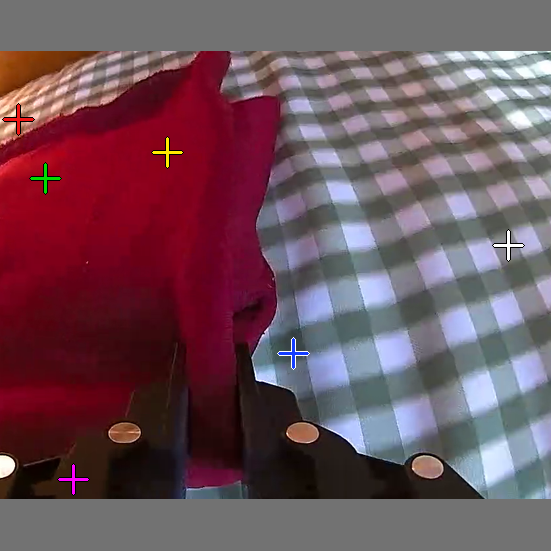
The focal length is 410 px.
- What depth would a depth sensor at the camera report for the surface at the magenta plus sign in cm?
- Estimated at 5.9 centimeters.
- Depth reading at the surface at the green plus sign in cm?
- Roughly 20.9 centimeters from the viewpoint.
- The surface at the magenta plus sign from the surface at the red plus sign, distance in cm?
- Best guess: 39.5 centimeters.
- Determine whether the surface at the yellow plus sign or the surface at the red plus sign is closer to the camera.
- The surface at the yellow plus sign is in front.
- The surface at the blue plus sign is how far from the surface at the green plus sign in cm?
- ~17.2 centimeters
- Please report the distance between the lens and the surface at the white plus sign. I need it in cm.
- Around 17.9 centimeters.
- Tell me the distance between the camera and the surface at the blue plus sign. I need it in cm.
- Its depth is about 16.8 centimeters.
